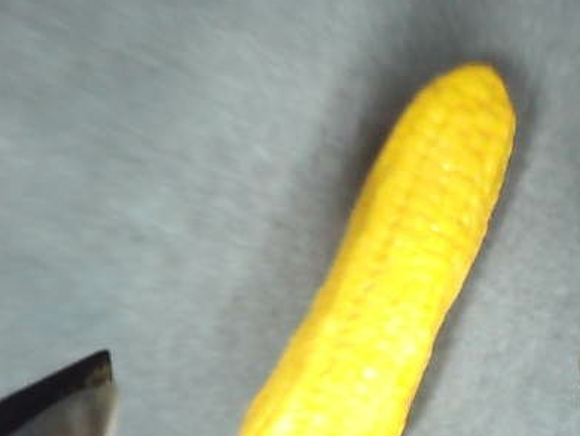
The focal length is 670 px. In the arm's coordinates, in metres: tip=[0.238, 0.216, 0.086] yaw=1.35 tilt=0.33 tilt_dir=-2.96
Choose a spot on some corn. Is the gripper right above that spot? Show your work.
Corn: at (381, 295)
Spot straight below the gripper: (370, 337)
Error right in the image ~ 0.002 m
Error up in the image ~ 0.010 m
Image right, in the arm's axes = (cos(yaw), sin(yaw)) = (cos(1.35), sin(1.35)) = (0.219, 0.976)
Image up, in the arm's axes = (-sin(yaw), cos(yaw)) = (-0.976, 0.219)
Move = error right * image right + error up * image up = 0.002 * (0.219, 0.976) + 0.010 * (-0.976, 0.219) = (-0.009, 0.004) m
Target = tip + move = (0.238, 0.216) + (-0.009, 0.004) = (0.229, 0.220) m
Length of the move = sqrt((-0.009)**2 + 0.004**2) = 0.010 m
Lined up (within 0.02 m)? 0.010 < 0.02, so yes
